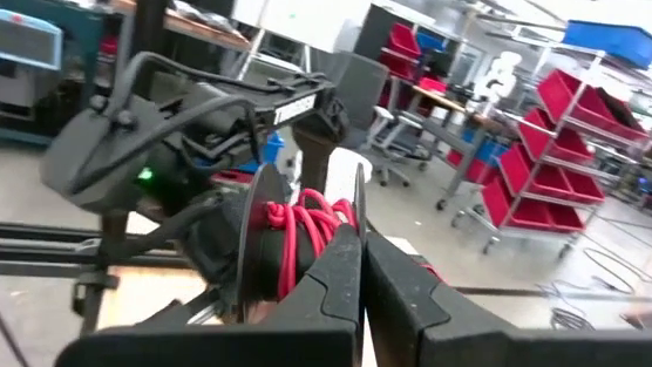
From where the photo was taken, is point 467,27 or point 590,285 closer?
point 590,285

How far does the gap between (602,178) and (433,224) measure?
5.428ft

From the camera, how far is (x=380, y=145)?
3802 mm

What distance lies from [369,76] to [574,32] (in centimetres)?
164.1

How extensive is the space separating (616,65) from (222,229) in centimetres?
362.5

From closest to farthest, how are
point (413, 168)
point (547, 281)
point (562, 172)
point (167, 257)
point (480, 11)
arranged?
point (167, 257), point (547, 281), point (562, 172), point (413, 168), point (480, 11)

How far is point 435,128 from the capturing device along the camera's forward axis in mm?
3915

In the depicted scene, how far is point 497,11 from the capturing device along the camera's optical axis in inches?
204.31

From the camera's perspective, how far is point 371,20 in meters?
4.77

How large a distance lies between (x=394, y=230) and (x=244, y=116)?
283.1 centimetres

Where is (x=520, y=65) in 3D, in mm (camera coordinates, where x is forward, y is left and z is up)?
(3469, -1791, 1094)

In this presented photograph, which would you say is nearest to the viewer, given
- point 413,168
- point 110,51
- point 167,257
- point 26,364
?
point 167,257

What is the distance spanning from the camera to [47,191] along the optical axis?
1945 millimetres

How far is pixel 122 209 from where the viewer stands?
25.3cm

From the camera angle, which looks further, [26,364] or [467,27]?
[467,27]

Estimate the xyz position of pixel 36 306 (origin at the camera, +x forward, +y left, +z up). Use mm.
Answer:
(1363, 1048, -446)

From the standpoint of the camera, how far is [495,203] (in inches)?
130.85

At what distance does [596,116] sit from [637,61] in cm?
45.8

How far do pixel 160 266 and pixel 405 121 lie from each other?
3433mm

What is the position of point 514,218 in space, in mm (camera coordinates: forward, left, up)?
(3222, -1603, -299)

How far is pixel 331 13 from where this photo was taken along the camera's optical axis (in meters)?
4.89

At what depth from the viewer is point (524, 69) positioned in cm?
343.1

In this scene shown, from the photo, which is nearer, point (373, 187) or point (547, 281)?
point (547, 281)
